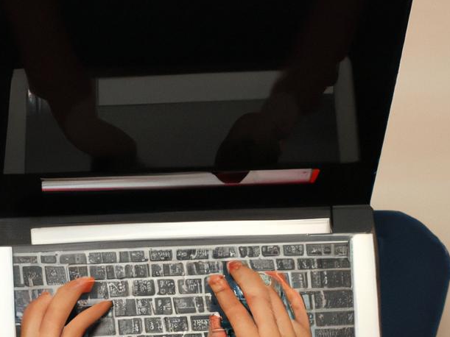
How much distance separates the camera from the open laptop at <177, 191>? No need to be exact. Its depth is about 63 cm.
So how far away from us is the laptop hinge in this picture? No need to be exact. I'd say 64 cm.
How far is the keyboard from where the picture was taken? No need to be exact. Roughly 64 cm.
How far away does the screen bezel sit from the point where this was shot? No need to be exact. 64 cm.
